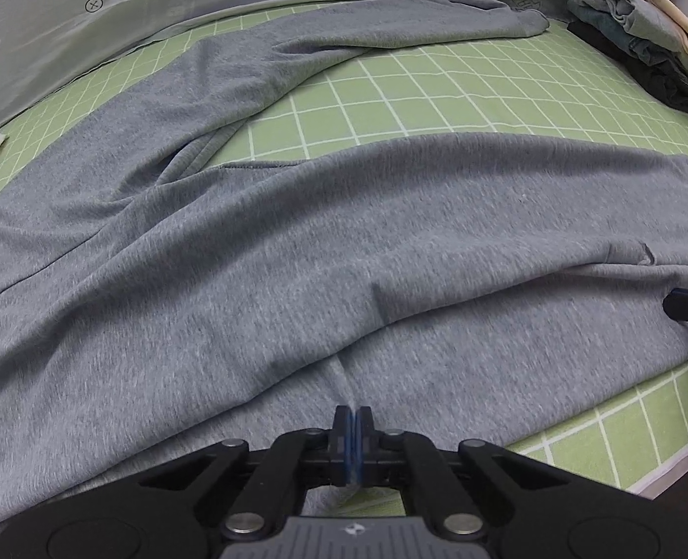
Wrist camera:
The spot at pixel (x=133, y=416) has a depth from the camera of 6in.
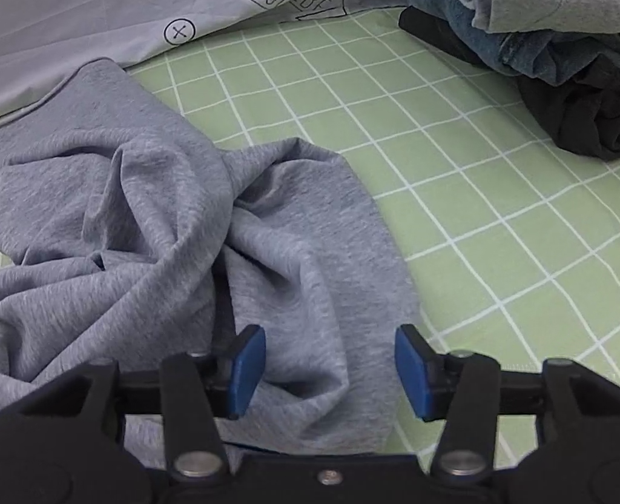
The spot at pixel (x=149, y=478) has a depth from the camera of 2in.
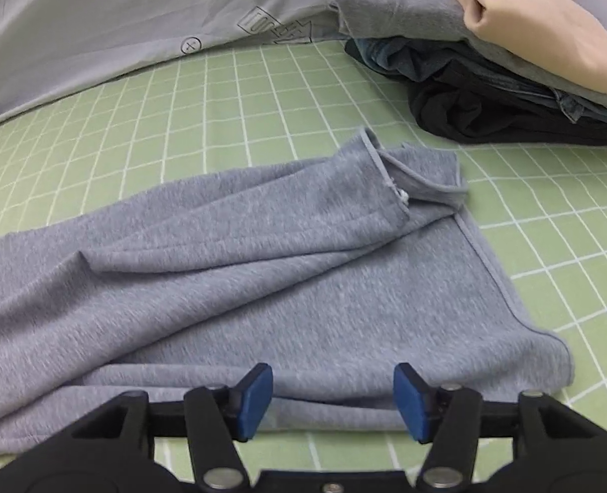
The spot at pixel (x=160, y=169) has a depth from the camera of 12in.
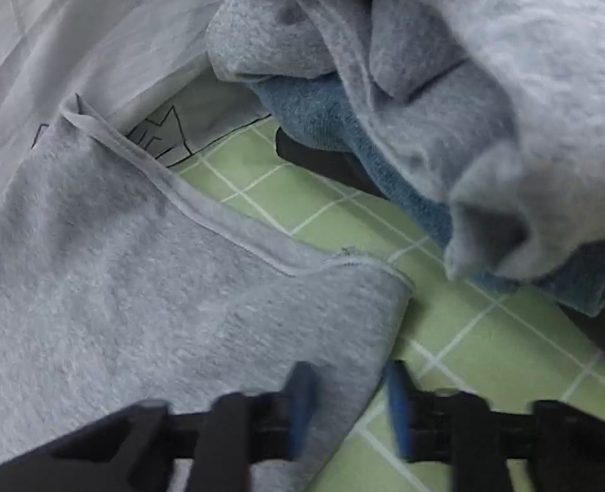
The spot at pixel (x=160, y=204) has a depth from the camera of 9in.
